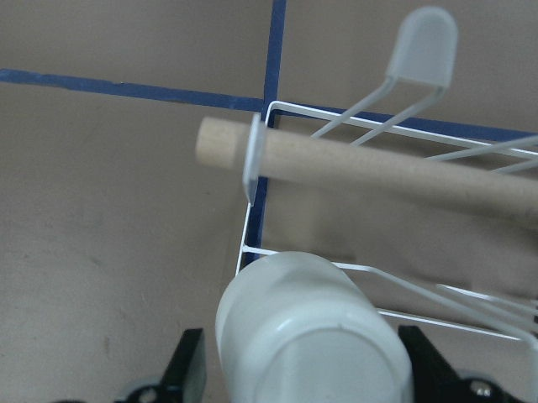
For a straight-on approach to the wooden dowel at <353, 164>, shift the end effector one centimetre to the right and seven centimetres up.
